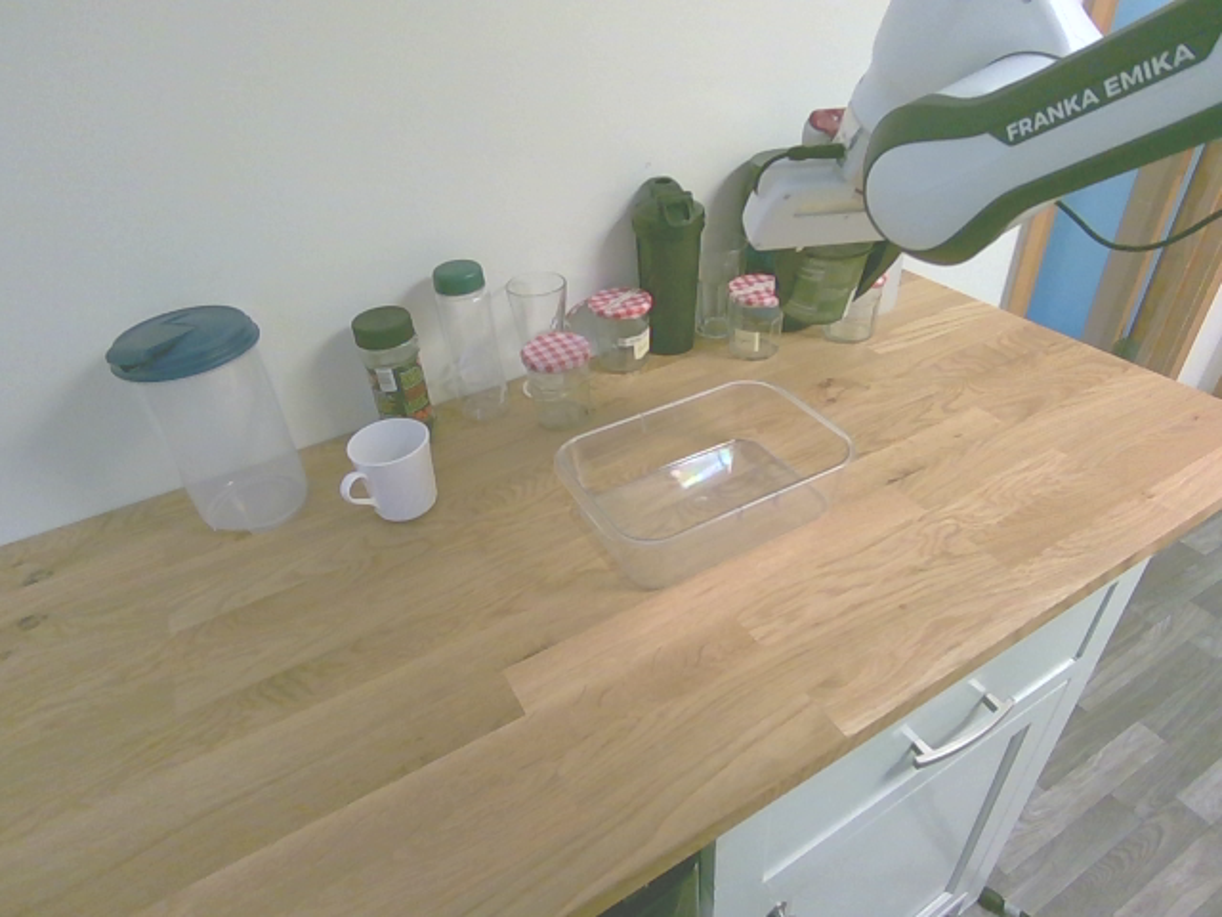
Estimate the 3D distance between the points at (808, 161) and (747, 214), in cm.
7.2
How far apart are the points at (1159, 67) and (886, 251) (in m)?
0.368
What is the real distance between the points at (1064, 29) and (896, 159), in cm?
12.5
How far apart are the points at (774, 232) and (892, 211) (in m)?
0.186
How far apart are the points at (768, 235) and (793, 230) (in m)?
0.021
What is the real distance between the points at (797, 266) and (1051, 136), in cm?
32.3
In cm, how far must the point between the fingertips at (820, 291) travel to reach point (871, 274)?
5.2
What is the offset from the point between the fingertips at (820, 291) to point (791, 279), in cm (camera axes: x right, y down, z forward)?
-3.9, -0.1, -4.4
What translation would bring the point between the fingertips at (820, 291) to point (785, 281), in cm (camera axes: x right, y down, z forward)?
-4.5, 0.0, -4.3
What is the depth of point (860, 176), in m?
0.580
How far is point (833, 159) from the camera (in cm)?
59.1
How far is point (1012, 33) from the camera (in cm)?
45.7
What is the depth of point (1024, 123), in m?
0.382
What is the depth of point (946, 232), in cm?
44.2
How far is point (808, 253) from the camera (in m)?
0.680
